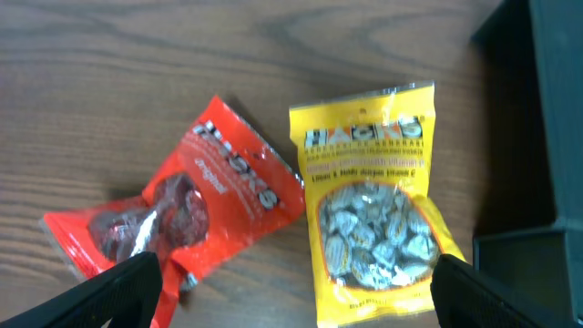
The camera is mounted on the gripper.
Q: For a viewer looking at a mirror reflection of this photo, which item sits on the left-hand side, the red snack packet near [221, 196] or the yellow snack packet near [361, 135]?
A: The yellow snack packet
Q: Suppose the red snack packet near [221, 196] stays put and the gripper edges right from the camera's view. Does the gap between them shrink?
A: No
